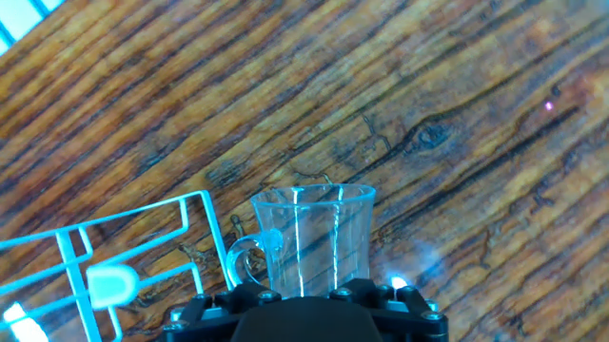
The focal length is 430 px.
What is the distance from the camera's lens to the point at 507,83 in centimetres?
35.1

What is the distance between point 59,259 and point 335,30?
0.314m

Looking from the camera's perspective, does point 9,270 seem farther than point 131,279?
Yes

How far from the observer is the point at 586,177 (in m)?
0.348

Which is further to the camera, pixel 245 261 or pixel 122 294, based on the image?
pixel 245 261

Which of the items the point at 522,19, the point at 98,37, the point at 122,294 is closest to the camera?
the point at 122,294

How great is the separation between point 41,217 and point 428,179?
34.1 cm

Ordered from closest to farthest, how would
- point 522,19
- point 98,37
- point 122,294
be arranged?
point 122,294 → point 522,19 → point 98,37

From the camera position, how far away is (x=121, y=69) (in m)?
0.376

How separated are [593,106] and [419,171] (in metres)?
0.147

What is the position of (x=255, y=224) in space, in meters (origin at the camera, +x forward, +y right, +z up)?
(0.371, -0.046, -0.041)

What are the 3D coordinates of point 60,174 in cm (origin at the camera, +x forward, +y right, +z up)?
(38.2, -22.0, 0.2)

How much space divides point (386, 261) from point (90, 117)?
0.937 feet

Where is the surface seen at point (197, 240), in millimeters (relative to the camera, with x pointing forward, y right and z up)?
(374, -96, -56)

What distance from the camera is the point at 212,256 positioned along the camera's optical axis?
37.4 cm

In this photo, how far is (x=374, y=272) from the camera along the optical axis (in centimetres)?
36.3

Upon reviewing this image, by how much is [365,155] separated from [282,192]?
0.078m

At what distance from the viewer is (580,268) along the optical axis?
1.151 feet

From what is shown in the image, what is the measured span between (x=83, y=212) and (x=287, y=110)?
202 millimetres

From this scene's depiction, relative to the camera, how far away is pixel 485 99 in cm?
35.2

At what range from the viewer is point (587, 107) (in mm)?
346

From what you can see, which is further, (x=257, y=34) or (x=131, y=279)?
(x=257, y=34)

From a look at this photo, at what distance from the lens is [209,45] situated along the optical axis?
1.211ft
